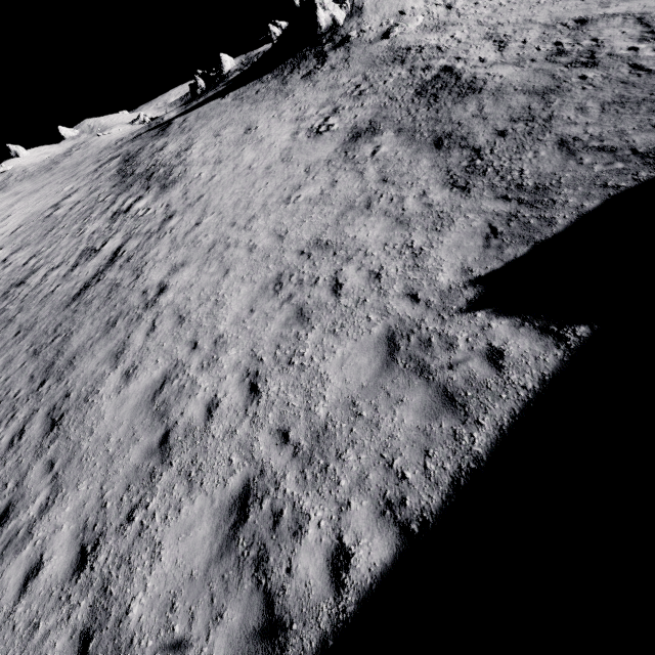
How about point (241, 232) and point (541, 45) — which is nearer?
point (241, 232)

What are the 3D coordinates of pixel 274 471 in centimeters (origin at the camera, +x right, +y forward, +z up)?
(-94, 583, -256)

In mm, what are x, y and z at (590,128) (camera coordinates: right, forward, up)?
(7671, 9570, 5817)

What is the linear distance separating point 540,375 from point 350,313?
3981 millimetres

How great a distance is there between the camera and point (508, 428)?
4.93m

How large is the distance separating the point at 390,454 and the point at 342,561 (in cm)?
162

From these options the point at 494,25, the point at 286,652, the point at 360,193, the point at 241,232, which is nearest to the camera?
the point at 286,652

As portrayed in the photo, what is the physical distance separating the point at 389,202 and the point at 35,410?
1195cm

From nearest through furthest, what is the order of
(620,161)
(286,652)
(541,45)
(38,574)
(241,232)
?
1. (286,652)
2. (38,574)
3. (620,161)
4. (241,232)
5. (541,45)

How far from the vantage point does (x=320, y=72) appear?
22906 millimetres

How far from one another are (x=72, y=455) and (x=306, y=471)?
5.90 m

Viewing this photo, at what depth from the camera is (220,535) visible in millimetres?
5367

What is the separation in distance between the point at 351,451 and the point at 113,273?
12472 mm

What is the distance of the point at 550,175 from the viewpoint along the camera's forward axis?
8789mm

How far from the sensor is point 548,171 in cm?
892

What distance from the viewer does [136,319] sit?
1047cm

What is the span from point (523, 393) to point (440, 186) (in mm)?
7324

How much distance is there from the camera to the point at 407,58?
19.5 meters

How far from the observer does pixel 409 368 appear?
6297 mm

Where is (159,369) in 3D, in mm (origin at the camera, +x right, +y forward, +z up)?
(-4426, 8609, -1117)

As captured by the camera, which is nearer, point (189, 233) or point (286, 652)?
point (286, 652)

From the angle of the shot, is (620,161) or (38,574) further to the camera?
(620,161)

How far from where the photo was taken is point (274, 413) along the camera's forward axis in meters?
6.62
